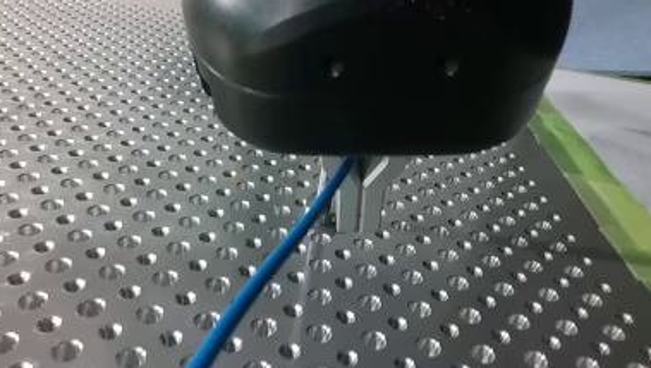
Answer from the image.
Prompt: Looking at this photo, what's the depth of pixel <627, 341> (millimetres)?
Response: 208 millimetres

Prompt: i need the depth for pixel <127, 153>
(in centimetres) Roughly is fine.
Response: 28 centimetres

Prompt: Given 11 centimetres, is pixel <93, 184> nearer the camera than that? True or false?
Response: false

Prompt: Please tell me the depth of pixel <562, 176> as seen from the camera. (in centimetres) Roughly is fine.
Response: 35 centimetres

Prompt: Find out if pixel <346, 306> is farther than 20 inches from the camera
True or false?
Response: false

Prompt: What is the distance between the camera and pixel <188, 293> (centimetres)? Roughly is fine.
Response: 19 centimetres

